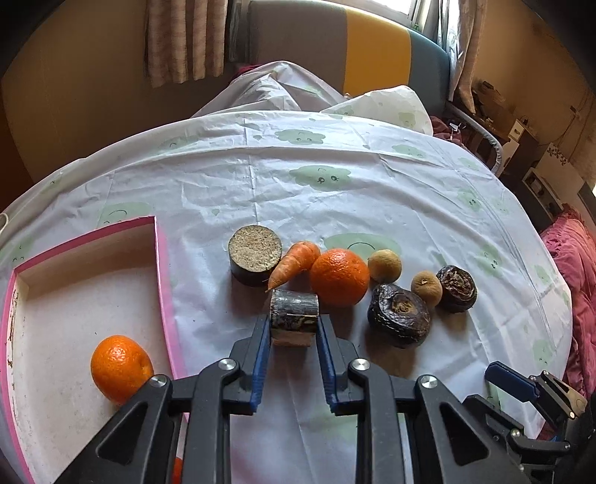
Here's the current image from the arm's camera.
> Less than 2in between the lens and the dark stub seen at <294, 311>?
No.
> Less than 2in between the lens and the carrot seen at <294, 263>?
No.
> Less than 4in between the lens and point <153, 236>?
No.
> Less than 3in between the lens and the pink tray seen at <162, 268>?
No.
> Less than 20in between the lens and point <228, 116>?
Yes.
